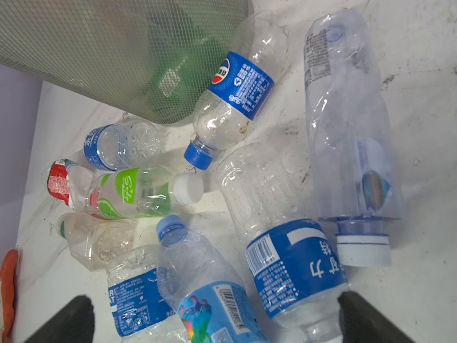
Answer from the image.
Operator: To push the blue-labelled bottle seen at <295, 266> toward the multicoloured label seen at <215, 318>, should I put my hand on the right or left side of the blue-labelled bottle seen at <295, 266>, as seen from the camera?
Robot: right
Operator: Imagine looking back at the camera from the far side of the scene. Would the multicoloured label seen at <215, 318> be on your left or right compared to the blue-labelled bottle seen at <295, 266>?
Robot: right
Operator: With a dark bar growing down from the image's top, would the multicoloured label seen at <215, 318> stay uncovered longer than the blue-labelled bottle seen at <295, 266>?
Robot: yes
